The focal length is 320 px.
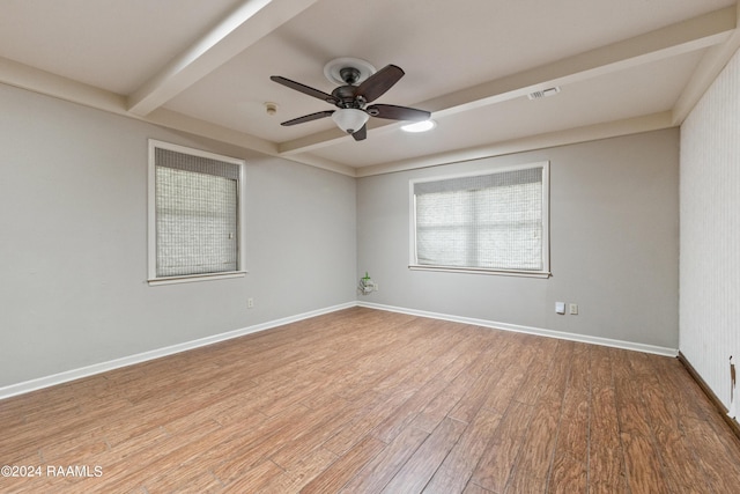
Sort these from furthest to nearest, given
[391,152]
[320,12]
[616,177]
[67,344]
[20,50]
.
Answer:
1. [391,152]
2. [616,177]
3. [67,344]
4. [20,50]
5. [320,12]

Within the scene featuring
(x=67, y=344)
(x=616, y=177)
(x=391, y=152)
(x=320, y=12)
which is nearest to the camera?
(x=320, y=12)

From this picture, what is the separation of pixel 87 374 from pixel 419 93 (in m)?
3.75

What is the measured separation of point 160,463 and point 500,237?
405 centimetres

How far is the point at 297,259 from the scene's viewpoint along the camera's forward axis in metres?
4.67

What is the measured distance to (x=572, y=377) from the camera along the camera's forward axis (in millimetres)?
2693

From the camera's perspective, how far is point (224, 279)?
380cm

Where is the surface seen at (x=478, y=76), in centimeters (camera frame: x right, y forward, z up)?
(84, 248, 132)

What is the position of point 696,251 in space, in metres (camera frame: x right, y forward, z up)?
(2.74, 2.66, -0.04)

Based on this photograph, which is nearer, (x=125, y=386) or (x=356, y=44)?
(x=356, y=44)

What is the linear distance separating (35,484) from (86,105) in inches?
109

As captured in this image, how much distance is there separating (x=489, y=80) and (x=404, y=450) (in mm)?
2679

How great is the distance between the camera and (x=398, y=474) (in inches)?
62.3

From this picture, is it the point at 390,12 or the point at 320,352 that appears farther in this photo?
the point at 320,352

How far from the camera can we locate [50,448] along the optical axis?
1.78 m

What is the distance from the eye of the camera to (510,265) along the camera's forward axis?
13.7 ft

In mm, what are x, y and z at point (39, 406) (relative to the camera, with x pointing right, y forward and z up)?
(-2322, 2236, -1122)

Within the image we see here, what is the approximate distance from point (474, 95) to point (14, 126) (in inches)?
141

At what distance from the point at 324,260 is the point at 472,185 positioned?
2499mm

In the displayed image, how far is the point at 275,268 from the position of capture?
437 cm

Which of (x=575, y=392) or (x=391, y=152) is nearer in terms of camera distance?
(x=575, y=392)

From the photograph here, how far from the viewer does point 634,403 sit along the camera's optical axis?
226cm

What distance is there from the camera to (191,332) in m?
3.47
